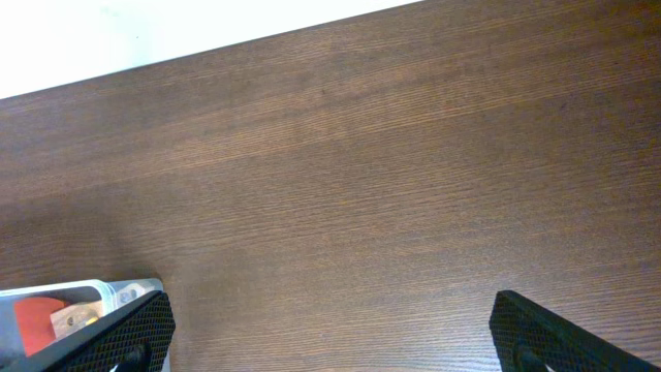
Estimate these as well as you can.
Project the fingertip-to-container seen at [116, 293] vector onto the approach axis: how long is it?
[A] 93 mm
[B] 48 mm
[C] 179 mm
[C]
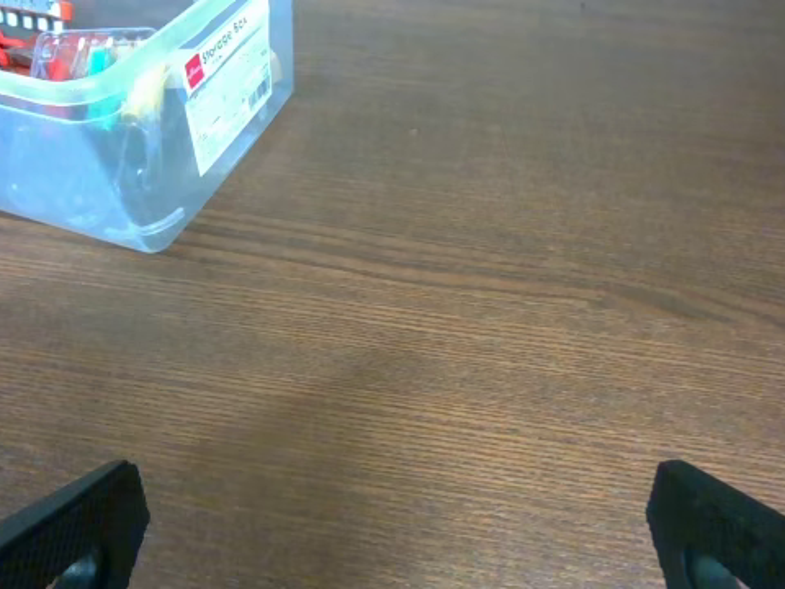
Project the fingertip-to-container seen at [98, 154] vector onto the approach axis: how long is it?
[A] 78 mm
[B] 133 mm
[B]
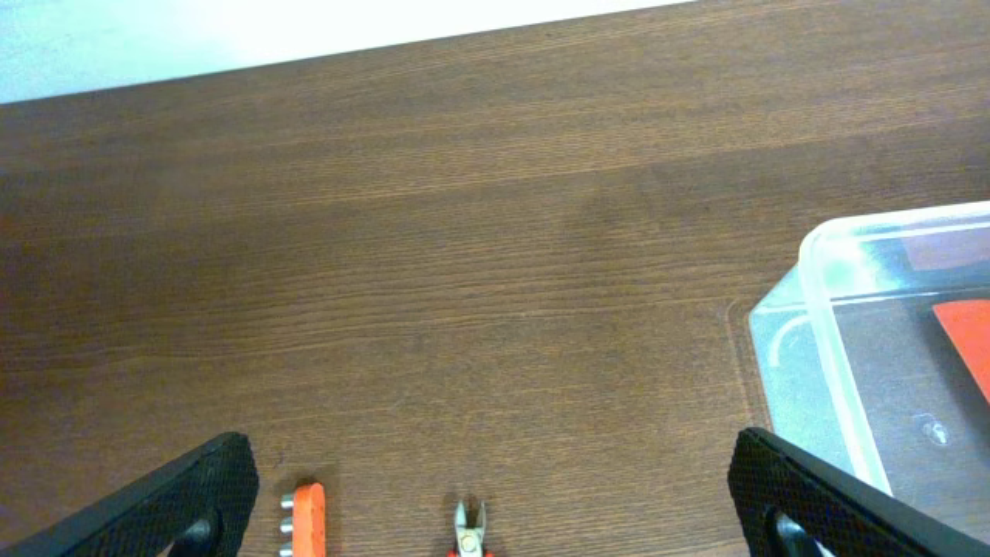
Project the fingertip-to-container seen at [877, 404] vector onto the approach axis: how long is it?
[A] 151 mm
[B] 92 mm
[A]
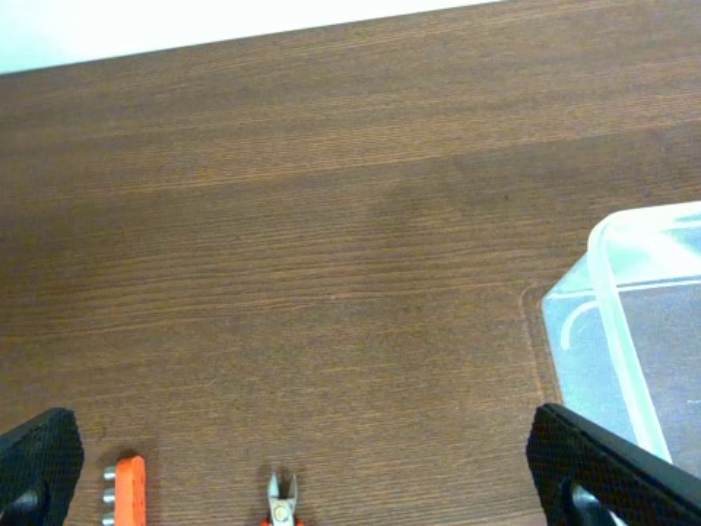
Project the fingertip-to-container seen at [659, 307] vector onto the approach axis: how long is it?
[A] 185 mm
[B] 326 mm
[A]
